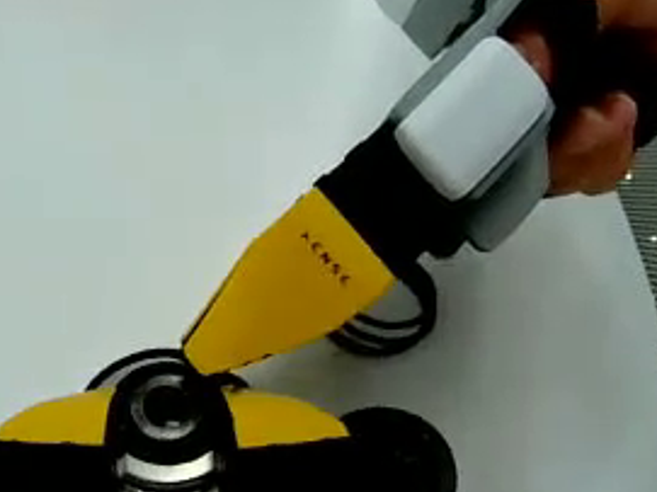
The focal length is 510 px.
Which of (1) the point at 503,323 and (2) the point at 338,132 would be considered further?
(2) the point at 338,132

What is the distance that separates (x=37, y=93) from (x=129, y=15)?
14.0 cm

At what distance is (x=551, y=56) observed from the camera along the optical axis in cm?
11.2

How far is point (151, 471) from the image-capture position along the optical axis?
0.113 m

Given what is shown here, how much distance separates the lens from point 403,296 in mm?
196

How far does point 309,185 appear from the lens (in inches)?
9.24

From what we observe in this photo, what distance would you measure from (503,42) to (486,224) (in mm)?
42

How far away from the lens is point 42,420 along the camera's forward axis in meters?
0.086

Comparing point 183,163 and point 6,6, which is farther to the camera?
point 6,6

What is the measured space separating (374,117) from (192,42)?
0.475ft

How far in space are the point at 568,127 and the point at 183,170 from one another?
165 millimetres

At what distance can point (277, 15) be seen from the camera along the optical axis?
389 mm

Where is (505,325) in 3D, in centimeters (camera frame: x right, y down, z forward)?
(7.1, 3.3, 19.4)

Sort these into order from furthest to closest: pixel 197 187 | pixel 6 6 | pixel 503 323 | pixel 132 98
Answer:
pixel 6 6 → pixel 132 98 → pixel 197 187 → pixel 503 323

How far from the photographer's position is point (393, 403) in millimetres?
163

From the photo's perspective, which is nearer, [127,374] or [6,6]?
[127,374]

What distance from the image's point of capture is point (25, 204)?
18.9 centimetres

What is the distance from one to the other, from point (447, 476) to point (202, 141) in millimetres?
190

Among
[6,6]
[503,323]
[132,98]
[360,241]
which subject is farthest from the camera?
[6,6]

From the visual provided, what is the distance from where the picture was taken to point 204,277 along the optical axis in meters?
0.185

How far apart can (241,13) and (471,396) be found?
1.128ft

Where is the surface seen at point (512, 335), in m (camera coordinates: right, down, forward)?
(0.073, 0.036, 0.191)

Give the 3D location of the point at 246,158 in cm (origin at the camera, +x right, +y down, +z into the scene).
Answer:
(-3.9, -4.2, 24.0)
